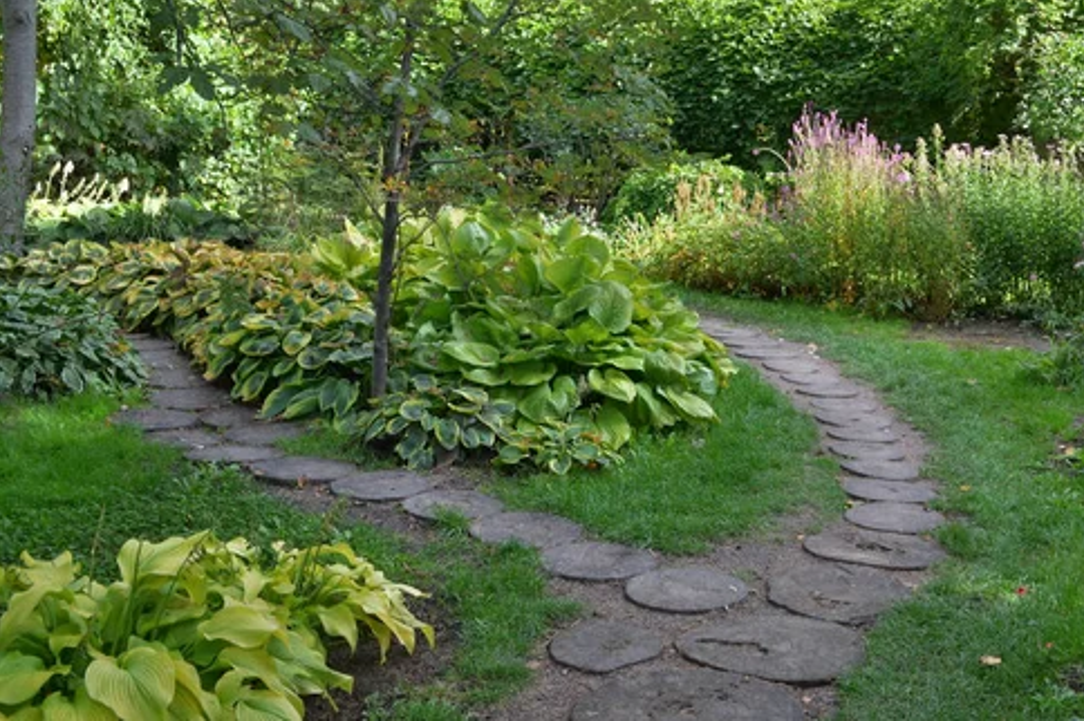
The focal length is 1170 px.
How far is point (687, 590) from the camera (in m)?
3.38
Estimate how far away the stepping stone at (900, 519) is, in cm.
408.2
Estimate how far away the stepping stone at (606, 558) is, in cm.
356.1
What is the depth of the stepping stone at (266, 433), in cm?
480.9
